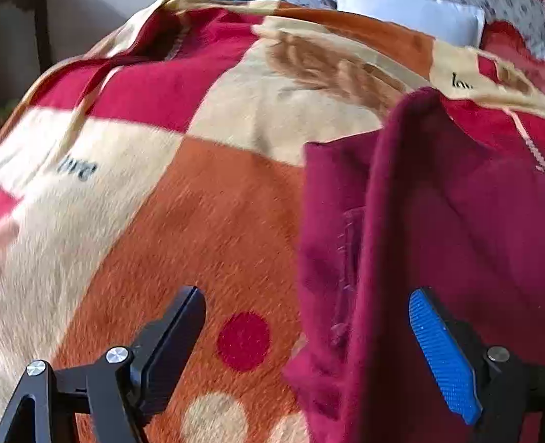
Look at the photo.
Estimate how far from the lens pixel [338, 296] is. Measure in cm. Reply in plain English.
In camera coordinates, pixel [338, 296] has a depth of 15.0 cm.
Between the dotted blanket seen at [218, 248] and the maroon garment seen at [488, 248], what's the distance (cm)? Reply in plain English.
The Euclidean distance from the dotted blanket seen at [218, 248] to the maroon garment seen at [488, 248] measures 16.4 cm.
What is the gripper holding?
The gripper doesn't appear to be holding anything, though its right finger is right over or against the maroon cloth.
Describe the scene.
A crumpled maroon cloth, possibly a garment, lies on a patterned fabric in rust, red and cream with rows of small dots. Two dark gripper fingers reach in from the bottom edge, the right one with a blue inner face. Part of a white fabric with a dark leafy print shows at the top right.
